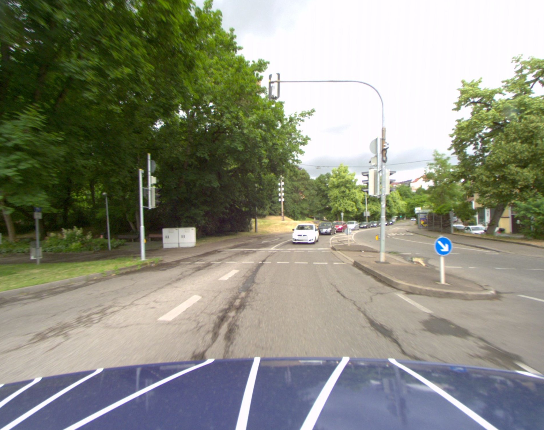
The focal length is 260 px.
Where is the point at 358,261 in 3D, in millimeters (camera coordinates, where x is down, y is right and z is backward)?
(1891, 3426, -10692)

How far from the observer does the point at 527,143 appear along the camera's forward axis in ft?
53.2

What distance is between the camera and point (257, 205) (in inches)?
1091

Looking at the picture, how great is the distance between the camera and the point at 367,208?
71.6 meters

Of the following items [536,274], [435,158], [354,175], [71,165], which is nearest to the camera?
[536,274]

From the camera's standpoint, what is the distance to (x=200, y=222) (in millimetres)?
22645

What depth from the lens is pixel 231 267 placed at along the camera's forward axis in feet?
33.1

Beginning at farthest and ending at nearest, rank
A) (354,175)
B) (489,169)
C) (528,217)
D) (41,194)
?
1. (354,175)
2. (489,169)
3. (528,217)
4. (41,194)

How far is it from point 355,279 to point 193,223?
55.2ft

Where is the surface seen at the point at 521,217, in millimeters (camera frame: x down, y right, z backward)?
(190, 13050, -14586)

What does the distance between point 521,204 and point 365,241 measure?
30.0 ft

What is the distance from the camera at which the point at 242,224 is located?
29373mm

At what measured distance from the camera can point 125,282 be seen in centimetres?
804

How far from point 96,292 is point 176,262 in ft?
16.0

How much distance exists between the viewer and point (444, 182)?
27881 mm

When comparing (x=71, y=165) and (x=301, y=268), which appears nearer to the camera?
(x=301, y=268)

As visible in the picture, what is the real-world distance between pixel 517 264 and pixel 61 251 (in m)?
24.3

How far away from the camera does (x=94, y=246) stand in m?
17.4

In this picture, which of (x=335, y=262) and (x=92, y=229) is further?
(x=92, y=229)

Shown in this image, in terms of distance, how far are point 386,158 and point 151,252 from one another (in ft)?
48.6

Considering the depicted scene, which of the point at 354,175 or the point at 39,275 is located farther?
the point at 354,175

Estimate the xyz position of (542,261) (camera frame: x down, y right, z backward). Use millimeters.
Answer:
(1791, 10179, -10478)

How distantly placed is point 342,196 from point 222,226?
138 feet
